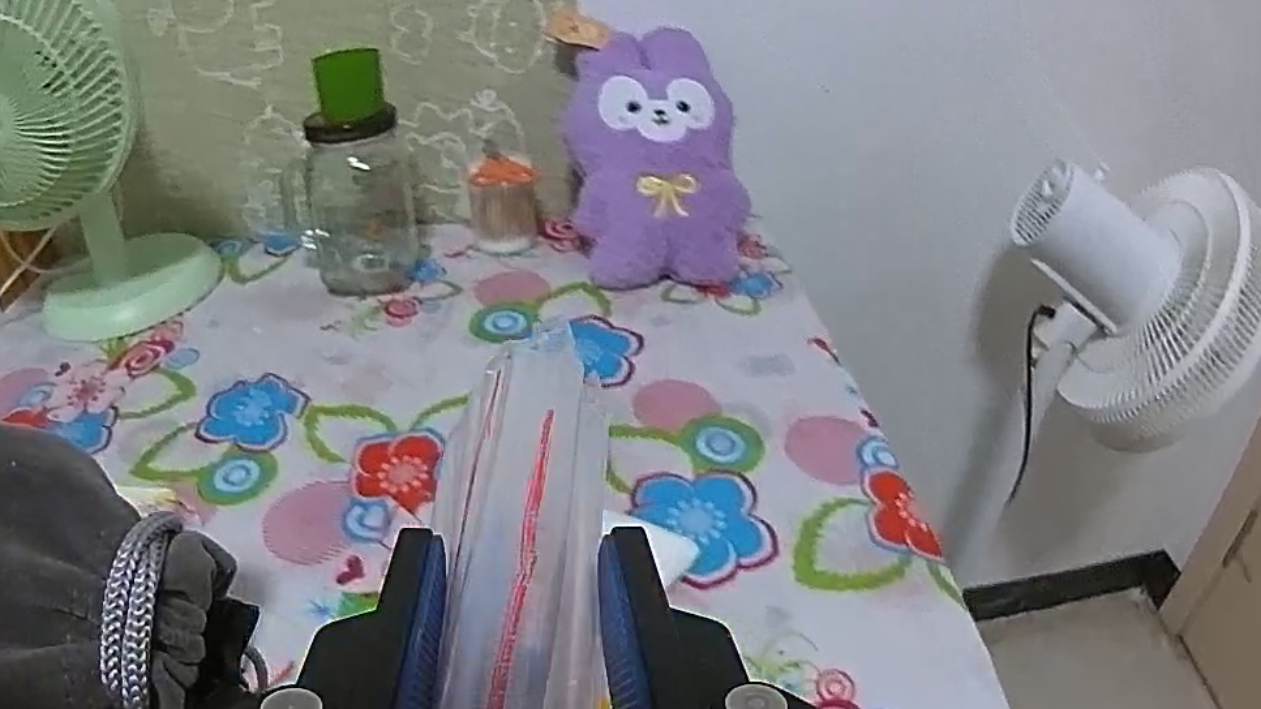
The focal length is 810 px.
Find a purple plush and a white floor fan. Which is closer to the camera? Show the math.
Purple plush: at (651, 119), depth ≈ 59.1 cm
White floor fan: at (1172, 278), depth ≈ 53.6 cm
Comparison: 53.6 < 59.1
Closer to the camera: white floor fan
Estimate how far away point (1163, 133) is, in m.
0.66
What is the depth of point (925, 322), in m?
0.80
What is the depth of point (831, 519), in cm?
38.8
